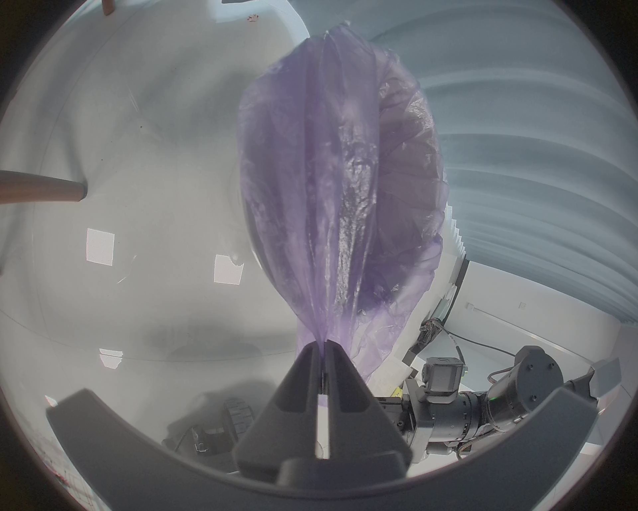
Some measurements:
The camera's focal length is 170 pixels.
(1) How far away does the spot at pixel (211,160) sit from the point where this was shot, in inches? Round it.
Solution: I'd estimate 9 in.
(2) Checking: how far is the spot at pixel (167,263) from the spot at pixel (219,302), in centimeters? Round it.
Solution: Close to 12 cm.
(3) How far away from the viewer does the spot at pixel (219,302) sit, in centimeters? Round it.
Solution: Roughly 30 cm.
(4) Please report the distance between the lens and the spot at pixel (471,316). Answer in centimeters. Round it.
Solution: Around 176 cm.
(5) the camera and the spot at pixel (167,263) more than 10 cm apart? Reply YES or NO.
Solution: YES.
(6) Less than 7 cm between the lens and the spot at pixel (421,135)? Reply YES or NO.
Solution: NO.
